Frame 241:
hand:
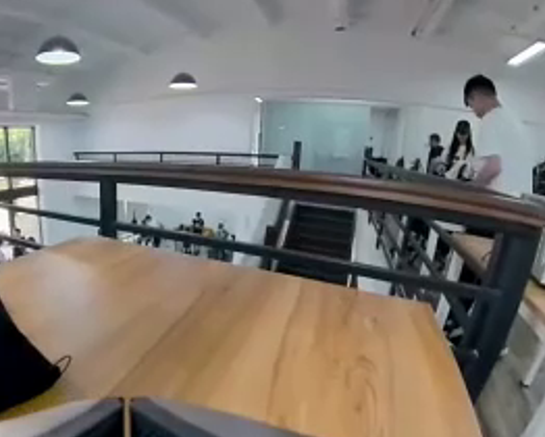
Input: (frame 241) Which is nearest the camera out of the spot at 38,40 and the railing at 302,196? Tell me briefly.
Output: The railing at 302,196 is the nearer one.
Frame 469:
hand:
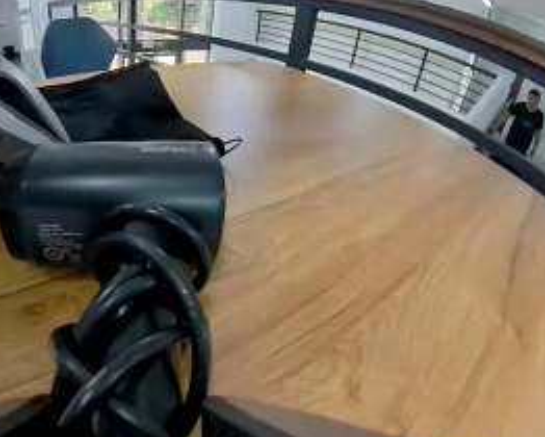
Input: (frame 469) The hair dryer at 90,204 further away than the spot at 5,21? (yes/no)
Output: No
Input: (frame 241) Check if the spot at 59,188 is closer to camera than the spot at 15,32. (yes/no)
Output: No
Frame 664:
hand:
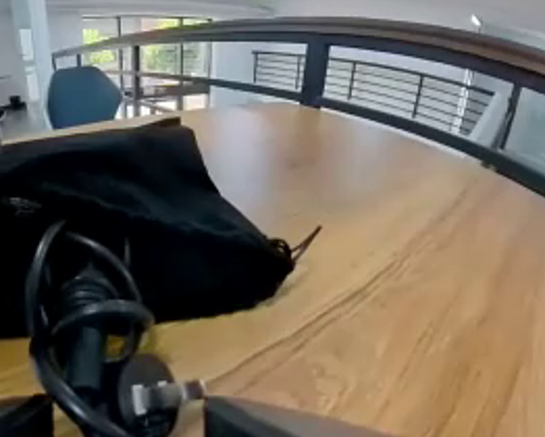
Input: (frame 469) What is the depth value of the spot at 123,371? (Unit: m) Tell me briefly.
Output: Approximately 0.09m.
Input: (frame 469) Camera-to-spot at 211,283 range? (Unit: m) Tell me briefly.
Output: Approximately 0.18m.
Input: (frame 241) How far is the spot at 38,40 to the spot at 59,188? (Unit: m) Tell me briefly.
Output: That's roughly 2.88m.
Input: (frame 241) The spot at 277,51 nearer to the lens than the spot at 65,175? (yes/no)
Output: No
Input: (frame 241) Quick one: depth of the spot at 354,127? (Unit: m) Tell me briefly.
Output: It's 6.15m away.
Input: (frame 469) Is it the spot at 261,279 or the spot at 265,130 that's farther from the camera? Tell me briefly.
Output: It would be the spot at 265,130.
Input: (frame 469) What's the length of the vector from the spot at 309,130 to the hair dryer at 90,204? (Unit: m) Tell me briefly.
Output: I'd say 0.36m.
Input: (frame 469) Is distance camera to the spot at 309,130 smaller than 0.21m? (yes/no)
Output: No
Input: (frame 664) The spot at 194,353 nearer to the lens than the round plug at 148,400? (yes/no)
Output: No
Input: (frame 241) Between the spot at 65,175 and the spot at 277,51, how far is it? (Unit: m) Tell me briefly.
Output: 5.53m
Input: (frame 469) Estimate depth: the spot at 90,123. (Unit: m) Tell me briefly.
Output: It's 0.31m away.
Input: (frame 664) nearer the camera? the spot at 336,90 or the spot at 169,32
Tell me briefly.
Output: The spot at 169,32 is nearer the lens.
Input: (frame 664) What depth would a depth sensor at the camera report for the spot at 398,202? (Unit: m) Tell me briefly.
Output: About 0.36m from the camera.
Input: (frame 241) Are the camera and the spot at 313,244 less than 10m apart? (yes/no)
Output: Yes
